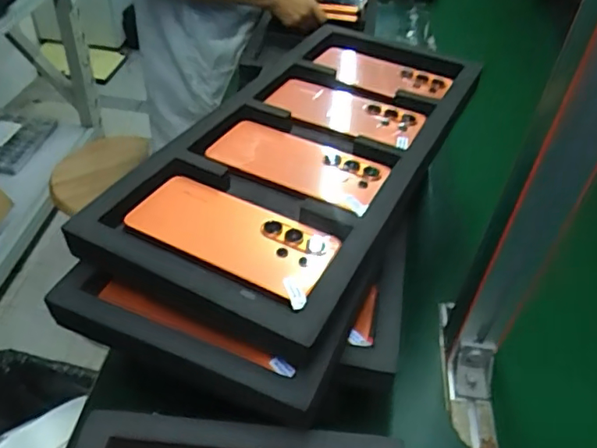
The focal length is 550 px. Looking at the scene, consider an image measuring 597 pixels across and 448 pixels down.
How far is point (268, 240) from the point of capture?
0.448m

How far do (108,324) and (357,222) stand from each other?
210 millimetres

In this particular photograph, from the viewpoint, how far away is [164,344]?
0.392 m

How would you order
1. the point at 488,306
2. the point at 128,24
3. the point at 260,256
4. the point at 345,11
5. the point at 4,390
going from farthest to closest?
the point at 128,24, the point at 345,11, the point at 4,390, the point at 488,306, the point at 260,256

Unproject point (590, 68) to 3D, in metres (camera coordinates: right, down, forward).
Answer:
(0.191, -0.102, 0.358)

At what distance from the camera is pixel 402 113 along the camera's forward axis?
60.0 centimetres

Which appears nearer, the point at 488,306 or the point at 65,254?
the point at 488,306

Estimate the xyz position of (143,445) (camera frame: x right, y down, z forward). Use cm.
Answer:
(-10.7, 15.2, 37.6)

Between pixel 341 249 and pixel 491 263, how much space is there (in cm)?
15.0

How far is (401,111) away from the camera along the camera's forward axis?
23.71 inches

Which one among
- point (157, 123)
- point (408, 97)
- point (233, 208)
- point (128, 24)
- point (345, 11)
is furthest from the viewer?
point (128, 24)

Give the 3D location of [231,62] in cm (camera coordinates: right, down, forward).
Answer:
(-13.2, -31.8, 107.7)

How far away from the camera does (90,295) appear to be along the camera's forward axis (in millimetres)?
418

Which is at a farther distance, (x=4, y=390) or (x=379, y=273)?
(x=4, y=390)

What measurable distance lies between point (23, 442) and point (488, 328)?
566mm

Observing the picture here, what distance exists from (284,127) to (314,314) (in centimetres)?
24.9

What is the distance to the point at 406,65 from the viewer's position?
0.683 metres

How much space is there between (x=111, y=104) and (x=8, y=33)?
1.879ft

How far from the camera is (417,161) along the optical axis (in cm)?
52.0

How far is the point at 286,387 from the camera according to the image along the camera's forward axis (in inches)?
14.71

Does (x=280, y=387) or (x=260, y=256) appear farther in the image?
(x=260, y=256)

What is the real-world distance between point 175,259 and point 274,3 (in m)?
0.659

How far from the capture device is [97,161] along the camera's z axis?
124.5cm
